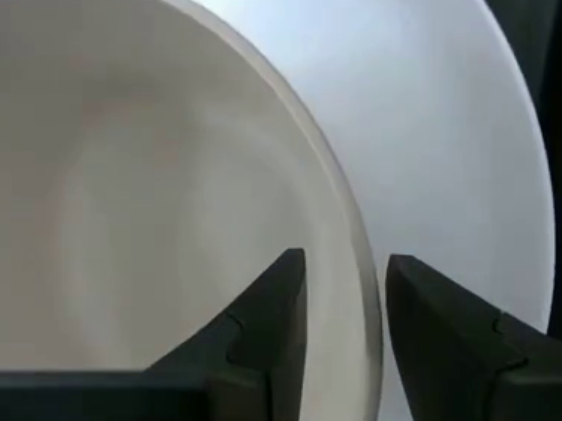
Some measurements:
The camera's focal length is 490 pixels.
Sideways adjustment for the white bowl seen at (x=99, y=167), in millimeters?

86 left

Along the approach vector, what's the offset from the TCP to the white bowl seen at (x=99, y=167), in millimeters?

75

Robot, how far are your fingertips from the round white plate seen at (x=433, y=134), in millimeters?

68

